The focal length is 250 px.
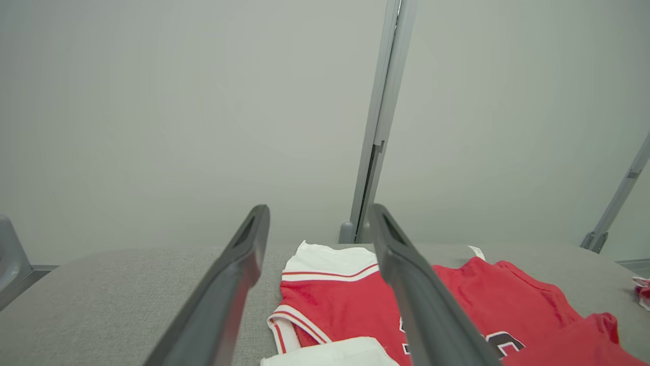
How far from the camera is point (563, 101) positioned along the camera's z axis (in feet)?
2.404

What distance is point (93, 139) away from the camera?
570mm

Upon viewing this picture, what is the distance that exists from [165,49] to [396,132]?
0.589m

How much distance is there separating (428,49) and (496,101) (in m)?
0.264

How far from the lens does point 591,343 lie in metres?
0.273

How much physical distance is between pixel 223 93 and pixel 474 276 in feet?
2.061

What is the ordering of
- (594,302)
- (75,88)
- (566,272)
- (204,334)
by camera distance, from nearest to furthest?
(204,334), (594,302), (566,272), (75,88)

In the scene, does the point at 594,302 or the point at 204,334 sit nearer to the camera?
the point at 204,334

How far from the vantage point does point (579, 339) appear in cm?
28.1

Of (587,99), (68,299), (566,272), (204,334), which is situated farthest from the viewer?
(587,99)

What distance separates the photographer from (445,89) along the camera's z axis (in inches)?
26.10

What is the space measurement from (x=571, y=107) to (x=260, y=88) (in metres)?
0.938

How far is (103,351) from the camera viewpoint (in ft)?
0.765

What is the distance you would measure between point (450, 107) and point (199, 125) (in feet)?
2.168

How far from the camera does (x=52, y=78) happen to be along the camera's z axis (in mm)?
505

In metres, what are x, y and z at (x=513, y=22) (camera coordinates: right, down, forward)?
(0.486, -0.449, 0.618)

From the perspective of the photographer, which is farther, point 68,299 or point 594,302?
point 594,302

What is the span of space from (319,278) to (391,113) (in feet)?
1.666

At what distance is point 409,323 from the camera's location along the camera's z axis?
68 millimetres

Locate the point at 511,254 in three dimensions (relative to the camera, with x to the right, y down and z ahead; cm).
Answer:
(37.3, 11.9, 49.2)

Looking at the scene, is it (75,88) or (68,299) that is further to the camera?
(75,88)

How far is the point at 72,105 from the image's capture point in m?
0.533

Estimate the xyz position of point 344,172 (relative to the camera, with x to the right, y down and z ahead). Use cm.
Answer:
(5.3, -6.7, 71.7)
